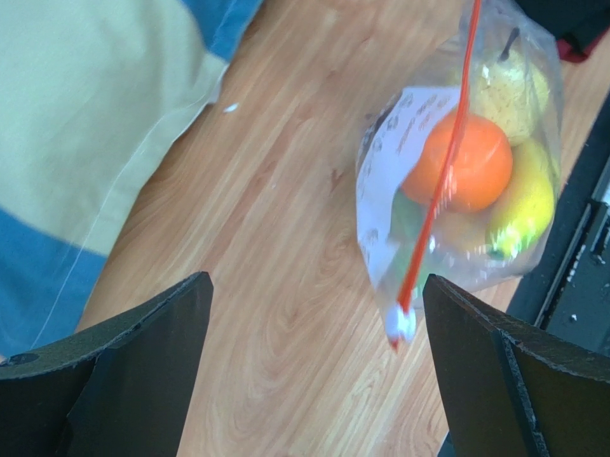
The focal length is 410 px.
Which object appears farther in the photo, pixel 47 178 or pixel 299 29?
pixel 299 29

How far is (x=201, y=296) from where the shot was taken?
13.8 centimetres

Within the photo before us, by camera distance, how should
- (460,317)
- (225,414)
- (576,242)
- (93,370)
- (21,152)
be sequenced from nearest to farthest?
(93,370), (460,317), (21,152), (225,414), (576,242)

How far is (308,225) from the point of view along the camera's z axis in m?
0.39

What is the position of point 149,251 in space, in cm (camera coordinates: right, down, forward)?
(-14.4, 2.1, 38.9)

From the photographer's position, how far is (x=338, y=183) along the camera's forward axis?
1.317ft

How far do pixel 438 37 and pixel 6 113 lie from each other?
1.283 feet

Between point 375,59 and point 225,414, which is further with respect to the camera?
point 375,59

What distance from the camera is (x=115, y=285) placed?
0.38m

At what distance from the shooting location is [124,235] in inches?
15.39

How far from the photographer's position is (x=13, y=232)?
293 millimetres

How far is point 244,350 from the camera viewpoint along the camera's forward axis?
1.224 ft

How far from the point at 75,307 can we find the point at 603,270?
468 mm

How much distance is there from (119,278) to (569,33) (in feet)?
1.63

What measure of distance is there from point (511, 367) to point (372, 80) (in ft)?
1.27

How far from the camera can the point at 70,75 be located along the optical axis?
0.28 meters

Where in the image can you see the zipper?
(438,185)

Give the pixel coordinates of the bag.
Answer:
(460,172)

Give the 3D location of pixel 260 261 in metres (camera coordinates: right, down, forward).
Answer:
(-0.041, 0.031, 0.387)
